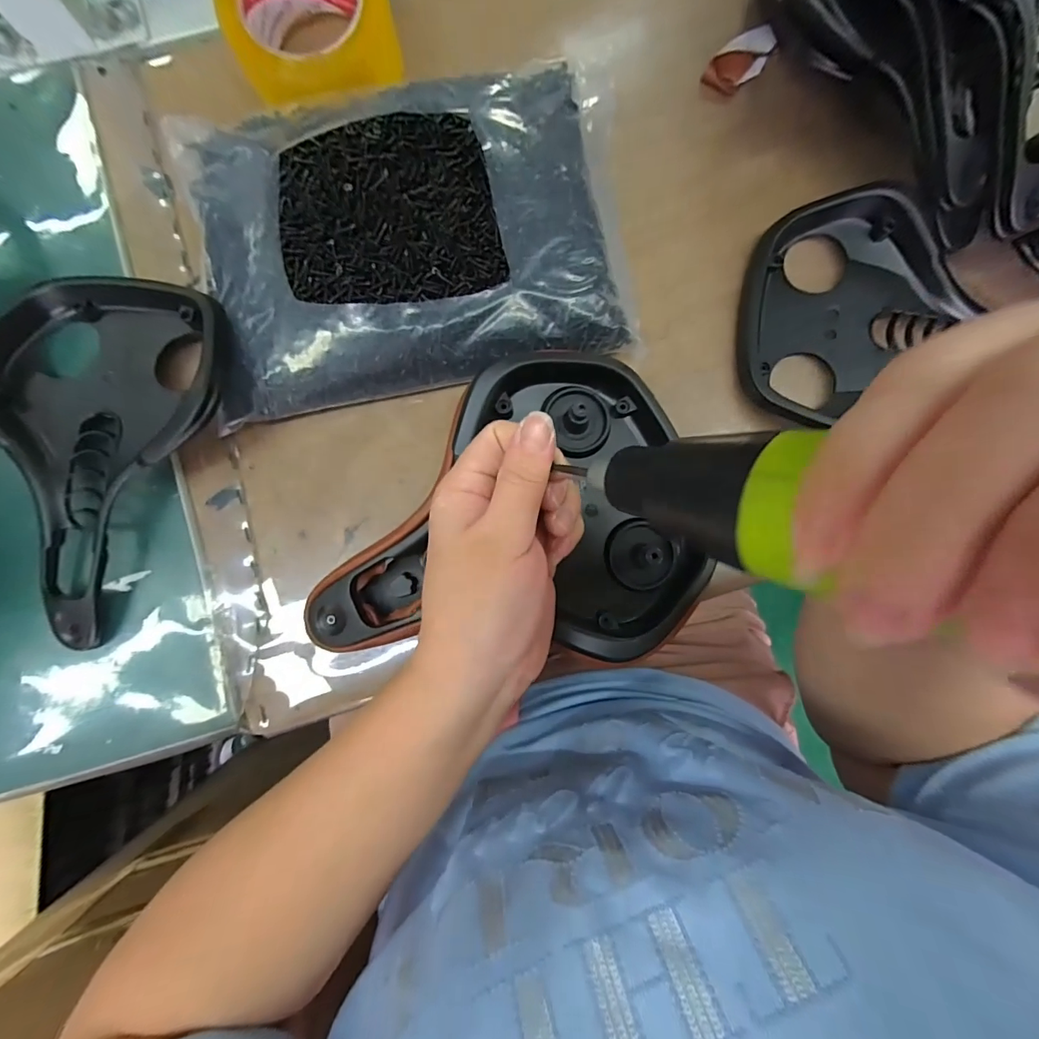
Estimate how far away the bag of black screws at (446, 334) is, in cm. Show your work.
Edges: (208, 274), (597, 202)
True size ~ 26.5 cm
Apparent size = sqrt((597 - 208)**2 + (274 - 202)**2) = 396 px
Focal length ~ 460 px
Distance = focal length * true size / apparent size = 460 * 26.5 / 396 = 30.8 cm
